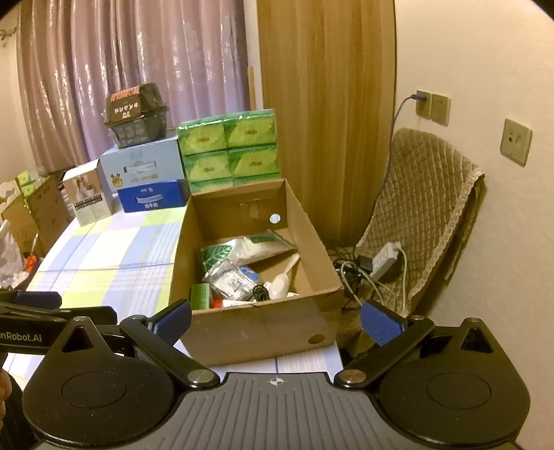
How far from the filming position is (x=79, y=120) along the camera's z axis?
4.166 ft

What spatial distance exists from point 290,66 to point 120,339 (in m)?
0.883

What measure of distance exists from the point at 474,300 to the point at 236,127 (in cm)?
82.2

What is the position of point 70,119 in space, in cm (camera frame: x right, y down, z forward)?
(-141.5, -82.2, 121.8)

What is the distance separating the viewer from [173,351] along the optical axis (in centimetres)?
6.6

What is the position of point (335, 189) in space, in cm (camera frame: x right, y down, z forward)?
(23.9, -20.0, 101.4)

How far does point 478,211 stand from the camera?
0.534 m

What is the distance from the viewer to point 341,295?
29.8 centimetres

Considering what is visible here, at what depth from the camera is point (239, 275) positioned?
1.457 ft

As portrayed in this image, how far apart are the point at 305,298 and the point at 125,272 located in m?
0.457

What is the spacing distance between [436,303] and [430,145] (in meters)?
0.524

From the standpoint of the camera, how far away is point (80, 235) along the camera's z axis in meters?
0.665

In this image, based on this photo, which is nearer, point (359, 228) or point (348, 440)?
point (348, 440)

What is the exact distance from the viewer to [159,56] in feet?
3.959

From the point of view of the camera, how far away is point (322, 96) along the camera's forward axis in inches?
30.98

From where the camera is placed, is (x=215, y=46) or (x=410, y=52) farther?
(x=215, y=46)

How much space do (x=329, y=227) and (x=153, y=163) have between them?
2.510 feet

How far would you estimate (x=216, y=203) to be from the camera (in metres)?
0.553

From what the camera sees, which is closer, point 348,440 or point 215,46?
point 348,440

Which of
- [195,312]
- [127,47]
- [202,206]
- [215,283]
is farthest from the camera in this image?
[127,47]

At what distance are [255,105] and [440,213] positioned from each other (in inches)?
36.34

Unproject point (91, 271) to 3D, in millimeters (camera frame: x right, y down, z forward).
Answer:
(-468, 82, 534)

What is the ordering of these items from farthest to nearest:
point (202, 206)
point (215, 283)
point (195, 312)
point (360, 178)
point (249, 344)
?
point (360, 178)
point (202, 206)
point (215, 283)
point (249, 344)
point (195, 312)
